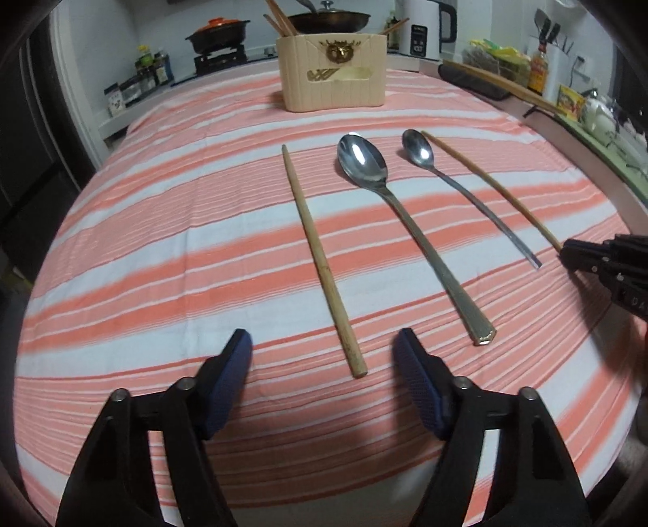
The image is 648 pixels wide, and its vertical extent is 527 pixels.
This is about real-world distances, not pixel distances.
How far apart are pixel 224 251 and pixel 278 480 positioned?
0.142 metres

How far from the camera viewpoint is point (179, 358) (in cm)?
11.8

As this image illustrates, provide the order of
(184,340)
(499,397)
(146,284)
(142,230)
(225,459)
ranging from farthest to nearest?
1. (142,230)
2. (146,284)
3. (184,340)
4. (225,459)
5. (499,397)

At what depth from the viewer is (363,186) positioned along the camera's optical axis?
7.72 inches

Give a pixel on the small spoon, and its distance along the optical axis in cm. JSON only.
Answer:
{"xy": [465, 190], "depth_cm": 19.1}

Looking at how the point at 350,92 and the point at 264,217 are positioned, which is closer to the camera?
the point at 264,217

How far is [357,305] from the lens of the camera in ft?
0.438

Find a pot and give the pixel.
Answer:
(218, 34)

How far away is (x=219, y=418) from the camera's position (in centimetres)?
6.8

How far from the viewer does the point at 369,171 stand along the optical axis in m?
0.192

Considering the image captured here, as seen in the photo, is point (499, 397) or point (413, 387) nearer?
point (499, 397)

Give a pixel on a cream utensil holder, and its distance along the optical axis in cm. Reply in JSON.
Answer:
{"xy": [332, 73], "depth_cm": 27.8}

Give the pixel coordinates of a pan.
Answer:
(329, 19)

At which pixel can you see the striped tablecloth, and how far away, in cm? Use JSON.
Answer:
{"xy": [161, 226], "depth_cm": 18.6}

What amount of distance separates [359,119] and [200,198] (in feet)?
0.755

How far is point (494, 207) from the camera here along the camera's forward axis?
179mm

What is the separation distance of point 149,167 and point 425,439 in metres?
0.398

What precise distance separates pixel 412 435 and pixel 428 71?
0.853 m

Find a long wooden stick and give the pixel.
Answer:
[520,90]

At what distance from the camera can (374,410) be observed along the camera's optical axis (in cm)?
10.0

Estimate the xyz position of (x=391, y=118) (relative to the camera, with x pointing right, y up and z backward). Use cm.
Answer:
(9.8, 20.8, -29.4)

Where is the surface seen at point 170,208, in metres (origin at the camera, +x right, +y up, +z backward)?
(-0.143, 0.056, -0.200)

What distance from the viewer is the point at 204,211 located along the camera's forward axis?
191 mm
